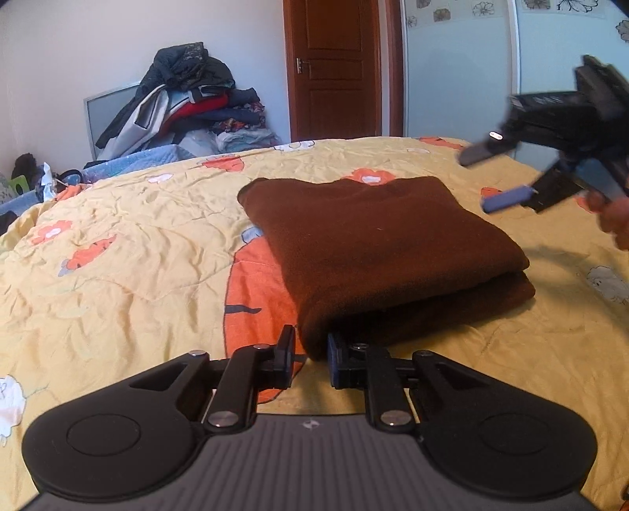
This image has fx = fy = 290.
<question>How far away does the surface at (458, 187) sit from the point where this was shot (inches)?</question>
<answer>17 in.</answer>
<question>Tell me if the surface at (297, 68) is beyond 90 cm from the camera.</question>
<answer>Yes.</answer>
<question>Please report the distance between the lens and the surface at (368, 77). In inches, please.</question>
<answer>92 in.</answer>
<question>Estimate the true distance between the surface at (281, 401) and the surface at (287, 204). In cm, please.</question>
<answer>20 cm.</answer>
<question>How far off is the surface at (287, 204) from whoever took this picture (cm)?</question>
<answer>31 cm.</answer>
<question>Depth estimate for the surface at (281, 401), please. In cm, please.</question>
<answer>17 cm.</answer>
